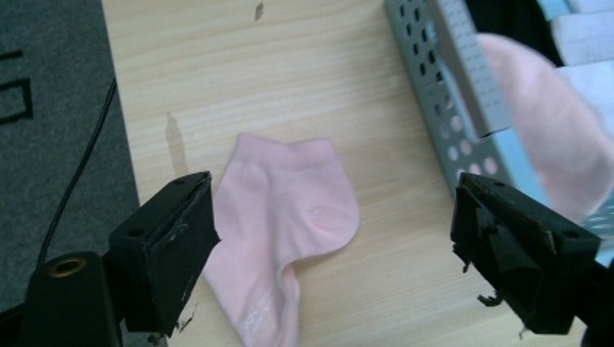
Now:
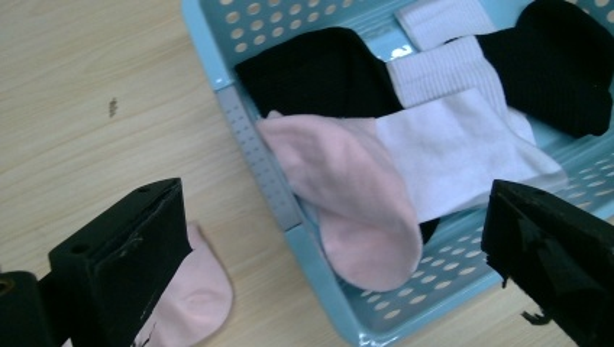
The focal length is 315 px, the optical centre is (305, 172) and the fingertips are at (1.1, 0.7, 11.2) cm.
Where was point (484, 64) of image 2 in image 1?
out of view
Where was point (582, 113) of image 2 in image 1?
out of view
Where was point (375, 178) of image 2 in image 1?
[574, 106]
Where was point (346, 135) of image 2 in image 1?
[544, 62]
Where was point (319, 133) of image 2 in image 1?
[513, 55]
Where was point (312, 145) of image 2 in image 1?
[500, 67]
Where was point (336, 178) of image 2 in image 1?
[522, 105]
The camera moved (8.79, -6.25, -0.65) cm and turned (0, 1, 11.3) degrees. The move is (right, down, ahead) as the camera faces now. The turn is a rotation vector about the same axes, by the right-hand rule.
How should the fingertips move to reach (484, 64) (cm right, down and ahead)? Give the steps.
Match in image 1: out of view, so can't triangulate
Depth by eye ≈ 22.7 cm
Right of the camera ≈ 13.1 cm
Down from the camera ≈ -7.9 cm
From the fingertips = (right, down, depth) - fingertips = (13.1, -7.9, 22.7) - (1.1, 0.7, 11.2) = (12.0, -8.6, 11.5) cm
Between the fingers? no
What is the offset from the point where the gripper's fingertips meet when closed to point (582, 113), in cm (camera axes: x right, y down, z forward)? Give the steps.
Match in image 1: out of view, so can't triangulate
Depth by eye ≈ 22.6 cm
Right of the camera ≈ 20.2 cm
Down from the camera ≈ -4.3 cm
From the fingertips = (right, down, depth) - fingertips = (20.2, -4.3, 22.6) - (1.1, 0.7, 11.2) = (19.1, -5.0, 11.4) cm
Between the fingers? no
